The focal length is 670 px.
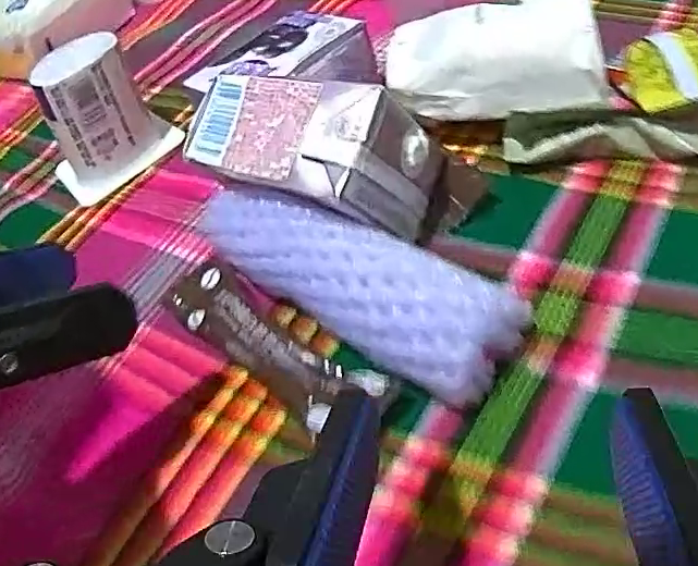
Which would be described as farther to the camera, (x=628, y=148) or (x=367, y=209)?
(x=628, y=148)

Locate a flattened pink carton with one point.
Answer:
(321,148)

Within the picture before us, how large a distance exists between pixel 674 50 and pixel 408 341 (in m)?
0.153

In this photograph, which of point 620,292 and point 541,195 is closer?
point 620,292

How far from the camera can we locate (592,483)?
0.494 feet

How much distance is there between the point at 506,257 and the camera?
0.209m

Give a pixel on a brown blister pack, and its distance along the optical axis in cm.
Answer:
(267, 344), 19.8 cm

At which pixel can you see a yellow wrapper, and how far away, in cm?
(681, 72), 21.1 cm

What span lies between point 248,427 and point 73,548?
67 millimetres

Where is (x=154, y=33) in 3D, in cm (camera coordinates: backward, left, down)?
(-43.0, 14.1, -16.8)

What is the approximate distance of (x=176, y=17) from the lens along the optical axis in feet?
1.443

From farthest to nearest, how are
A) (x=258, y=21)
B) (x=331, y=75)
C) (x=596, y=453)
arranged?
(x=258, y=21) → (x=331, y=75) → (x=596, y=453)

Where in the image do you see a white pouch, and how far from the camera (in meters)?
[496, 50], 0.224 meters

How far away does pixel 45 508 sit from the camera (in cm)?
18.8

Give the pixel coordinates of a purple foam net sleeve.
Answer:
(376, 290)

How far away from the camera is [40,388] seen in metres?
0.225

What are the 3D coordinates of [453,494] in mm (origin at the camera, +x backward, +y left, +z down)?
(-160, -24, 53)

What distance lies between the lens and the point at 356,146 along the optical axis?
18.4 centimetres

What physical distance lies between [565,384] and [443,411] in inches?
1.32

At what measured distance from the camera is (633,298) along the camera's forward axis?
0.603ft

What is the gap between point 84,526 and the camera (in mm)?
181

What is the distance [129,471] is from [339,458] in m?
0.115
